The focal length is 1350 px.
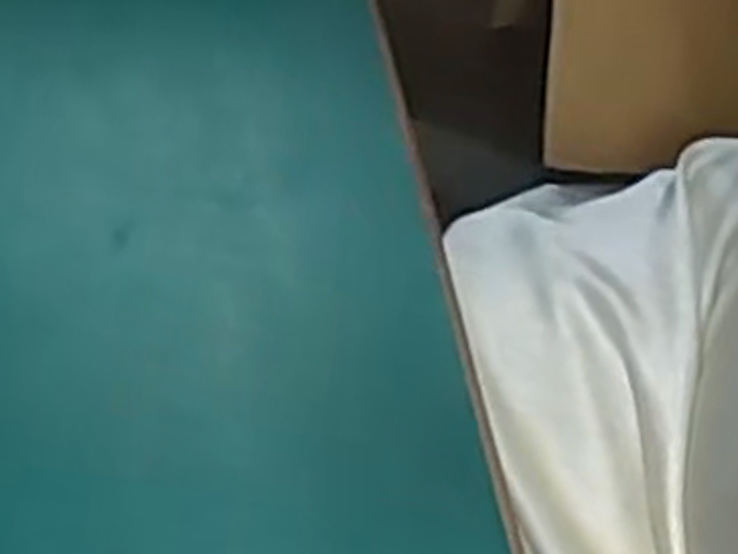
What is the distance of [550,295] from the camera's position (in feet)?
1.64

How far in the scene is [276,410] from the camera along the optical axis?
1.137 ft

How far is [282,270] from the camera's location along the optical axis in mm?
355

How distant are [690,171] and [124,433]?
28.8 cm

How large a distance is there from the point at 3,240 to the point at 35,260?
1.0 centimetres

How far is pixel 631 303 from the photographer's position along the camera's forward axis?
491 mm

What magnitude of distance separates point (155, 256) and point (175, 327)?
2.0 centimetres

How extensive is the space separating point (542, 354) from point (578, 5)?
0.478 ft

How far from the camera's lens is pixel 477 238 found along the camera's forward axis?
20.74 inches

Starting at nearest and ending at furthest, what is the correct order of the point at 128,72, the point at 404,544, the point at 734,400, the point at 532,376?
1. the point at 404,544
2. the point at 128,72
3. the point at 734,400
4. the point at 532,376

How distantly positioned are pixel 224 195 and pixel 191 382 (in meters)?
0.05

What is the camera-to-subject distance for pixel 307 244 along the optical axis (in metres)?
0.36

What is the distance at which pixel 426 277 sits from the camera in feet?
1.17

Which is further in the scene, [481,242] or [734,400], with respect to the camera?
[481,242]

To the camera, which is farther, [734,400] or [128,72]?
[734,400]

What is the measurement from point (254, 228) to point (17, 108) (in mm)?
73

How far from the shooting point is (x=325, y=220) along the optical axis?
357mm

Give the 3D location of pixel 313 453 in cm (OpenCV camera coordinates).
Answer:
(-1.4, 4.5, 34.4)

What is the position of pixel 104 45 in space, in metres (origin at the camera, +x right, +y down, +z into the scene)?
(-0.074, -0.065, 0.374)

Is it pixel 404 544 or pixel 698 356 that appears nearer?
pixel 404 544

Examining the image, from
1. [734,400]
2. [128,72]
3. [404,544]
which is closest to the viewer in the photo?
[404,544]

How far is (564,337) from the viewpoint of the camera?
49.2cm

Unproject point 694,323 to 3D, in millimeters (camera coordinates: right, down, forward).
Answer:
(113, 17, 481)
